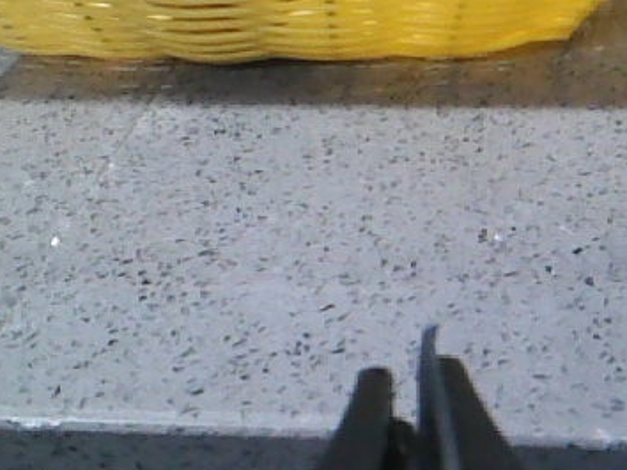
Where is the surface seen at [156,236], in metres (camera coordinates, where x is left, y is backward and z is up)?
(0.041, -0.236, 0.000)

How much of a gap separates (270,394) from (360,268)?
0.042 m

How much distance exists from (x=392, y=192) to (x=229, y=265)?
0.049m

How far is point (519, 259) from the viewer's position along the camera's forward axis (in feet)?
0.687

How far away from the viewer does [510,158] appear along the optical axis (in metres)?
0.243

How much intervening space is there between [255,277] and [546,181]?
0.083 meters

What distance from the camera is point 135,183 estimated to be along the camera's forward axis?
10.12 inches

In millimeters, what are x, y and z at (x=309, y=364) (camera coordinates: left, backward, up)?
(1, -193, -28)

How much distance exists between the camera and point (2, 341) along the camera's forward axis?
21.1 centimetres

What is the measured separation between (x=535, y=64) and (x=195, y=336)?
5.93 inches

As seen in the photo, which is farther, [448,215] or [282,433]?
[448,215]

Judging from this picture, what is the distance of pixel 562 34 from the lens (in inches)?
11.11

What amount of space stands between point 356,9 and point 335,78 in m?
0.033

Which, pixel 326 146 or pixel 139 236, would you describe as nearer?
pixel 139 236

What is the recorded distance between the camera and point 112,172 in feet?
0.862

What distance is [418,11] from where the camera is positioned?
0.264 m

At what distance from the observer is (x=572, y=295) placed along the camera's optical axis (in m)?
0.198

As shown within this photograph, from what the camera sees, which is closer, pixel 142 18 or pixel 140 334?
pixel 140 334

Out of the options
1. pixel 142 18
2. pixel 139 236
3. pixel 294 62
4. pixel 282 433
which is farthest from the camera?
pixel 294 62

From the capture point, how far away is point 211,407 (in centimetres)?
18.7

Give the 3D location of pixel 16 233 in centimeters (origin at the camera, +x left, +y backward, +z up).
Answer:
(7.9, -24.4, 0.1)

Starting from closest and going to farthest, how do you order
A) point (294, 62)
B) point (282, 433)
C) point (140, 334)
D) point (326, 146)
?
point (282, 433) → point (140, 334) → point (326, 146) → point (294, 62)

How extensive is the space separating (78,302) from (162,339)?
27 mm
